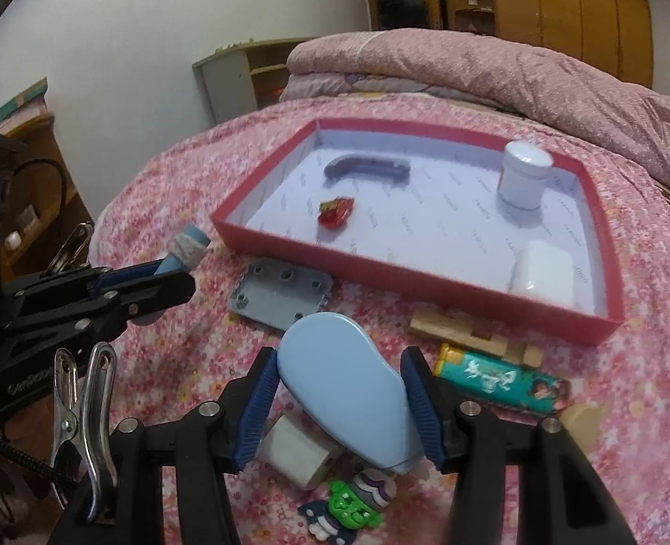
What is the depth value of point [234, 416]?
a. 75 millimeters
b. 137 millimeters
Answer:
a
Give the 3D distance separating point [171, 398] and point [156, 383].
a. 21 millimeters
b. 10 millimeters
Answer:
a
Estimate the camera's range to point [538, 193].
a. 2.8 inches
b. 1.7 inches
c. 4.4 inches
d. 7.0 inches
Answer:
d
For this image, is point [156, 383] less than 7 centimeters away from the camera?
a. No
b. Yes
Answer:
a
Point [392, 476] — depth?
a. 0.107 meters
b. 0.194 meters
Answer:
a
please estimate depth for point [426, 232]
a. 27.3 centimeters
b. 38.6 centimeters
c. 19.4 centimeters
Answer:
c
